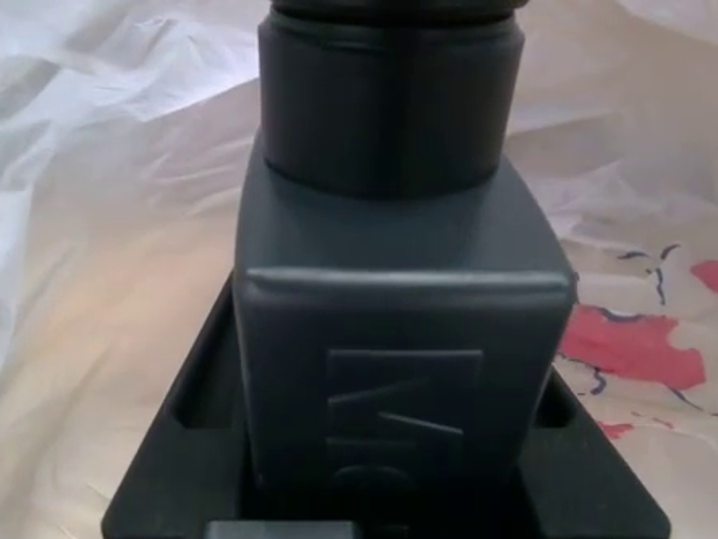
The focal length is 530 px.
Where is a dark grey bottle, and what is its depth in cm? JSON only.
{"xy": [403, 275], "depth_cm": 5.4}
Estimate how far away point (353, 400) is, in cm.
6.1
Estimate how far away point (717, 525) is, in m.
0.12
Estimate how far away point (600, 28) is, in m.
0.16
